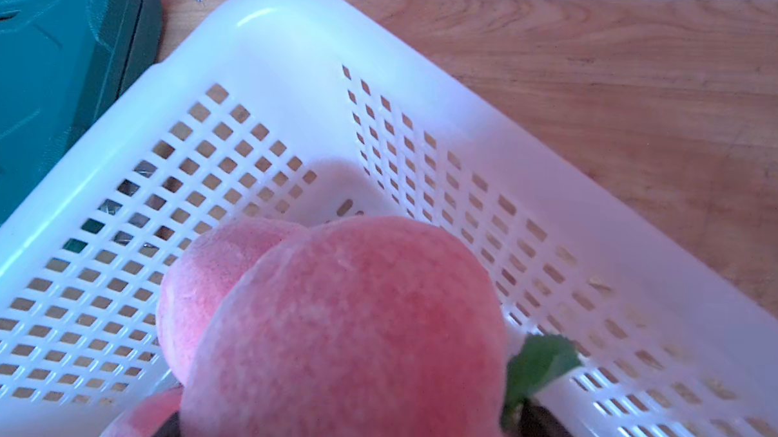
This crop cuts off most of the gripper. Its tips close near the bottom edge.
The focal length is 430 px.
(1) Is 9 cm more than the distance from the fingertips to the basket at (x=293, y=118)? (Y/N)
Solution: N
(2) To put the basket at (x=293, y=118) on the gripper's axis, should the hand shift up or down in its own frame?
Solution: up
